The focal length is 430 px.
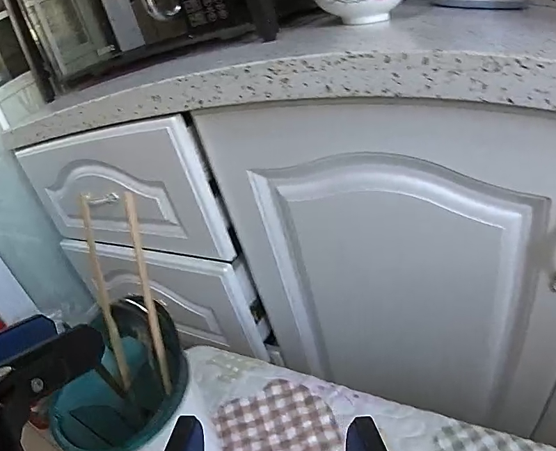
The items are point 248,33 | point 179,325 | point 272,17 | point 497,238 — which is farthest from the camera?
point 179,325

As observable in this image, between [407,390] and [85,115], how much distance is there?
618 mm

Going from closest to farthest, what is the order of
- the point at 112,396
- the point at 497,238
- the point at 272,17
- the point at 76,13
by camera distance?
1. the point at 112,396
2. the point at 497,238
3. the point at 272,17
4. the point at 76,13

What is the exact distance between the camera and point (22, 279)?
79.7cm

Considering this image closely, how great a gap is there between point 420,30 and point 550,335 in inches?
13.90

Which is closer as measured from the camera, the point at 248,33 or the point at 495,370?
the point at 495,370

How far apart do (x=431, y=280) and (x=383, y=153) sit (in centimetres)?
15.7

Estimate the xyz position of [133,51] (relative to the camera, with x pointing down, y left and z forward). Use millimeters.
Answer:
(-275, 213, 593)

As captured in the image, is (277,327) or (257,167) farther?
(277,327)

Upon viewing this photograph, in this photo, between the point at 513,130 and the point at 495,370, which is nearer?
the point at 513,130

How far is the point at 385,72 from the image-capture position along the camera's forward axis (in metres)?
0.33

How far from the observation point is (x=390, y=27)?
42.2 cm

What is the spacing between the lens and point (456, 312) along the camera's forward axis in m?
0.46

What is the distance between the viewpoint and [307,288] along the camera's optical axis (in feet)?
1.89

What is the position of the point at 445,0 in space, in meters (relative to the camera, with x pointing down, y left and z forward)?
(-0.335, -0.233, 0.522)

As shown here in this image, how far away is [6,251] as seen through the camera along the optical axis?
761 millimetres

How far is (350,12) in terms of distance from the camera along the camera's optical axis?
45.4 centimetres

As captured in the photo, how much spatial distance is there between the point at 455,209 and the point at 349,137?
121 mm

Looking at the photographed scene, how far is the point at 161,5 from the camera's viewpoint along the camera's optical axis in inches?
19.57

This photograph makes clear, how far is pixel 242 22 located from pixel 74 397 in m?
0.44

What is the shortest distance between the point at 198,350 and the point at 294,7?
1.519ft

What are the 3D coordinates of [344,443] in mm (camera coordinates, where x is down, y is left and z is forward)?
(176, -56, 316)

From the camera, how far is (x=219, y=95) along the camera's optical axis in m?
0.42
